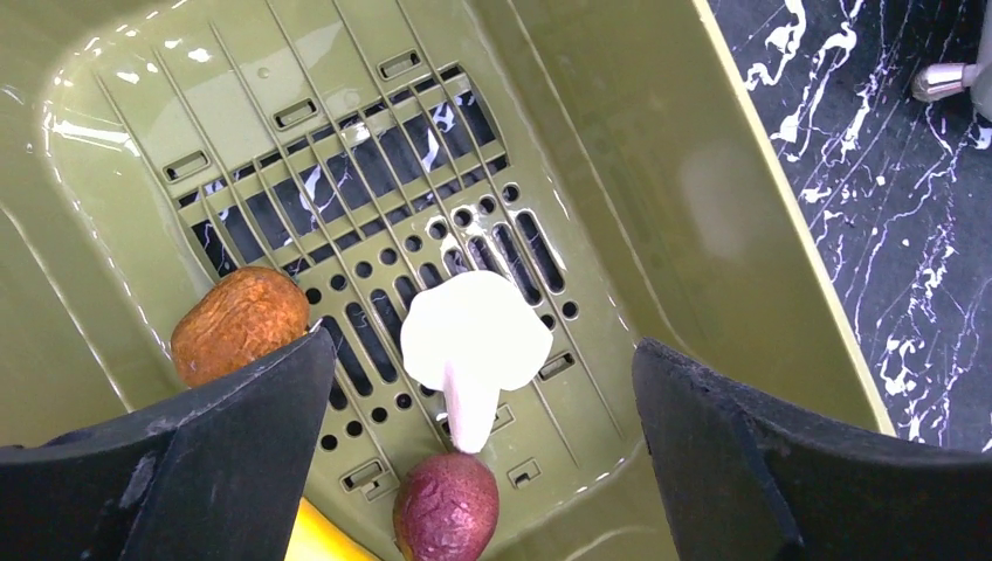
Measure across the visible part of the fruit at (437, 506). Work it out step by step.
True span ≈ 5.2 cm
Edges: (394, 506), (497, 506)
Apparent span = 497 − 394 = 103 px
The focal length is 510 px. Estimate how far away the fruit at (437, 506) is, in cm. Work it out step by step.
Distance from the camera = focal length × true span / apparent span = 510 × 5.2 / 103 = 25.7 cm
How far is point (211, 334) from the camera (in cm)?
22.4
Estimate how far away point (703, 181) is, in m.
0.186
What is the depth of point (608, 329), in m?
0.304
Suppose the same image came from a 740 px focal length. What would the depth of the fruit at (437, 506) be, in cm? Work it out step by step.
Distance from the camera = focal length × true span / apparent span = 740 × 5.2 / 103 = 37.4 cm
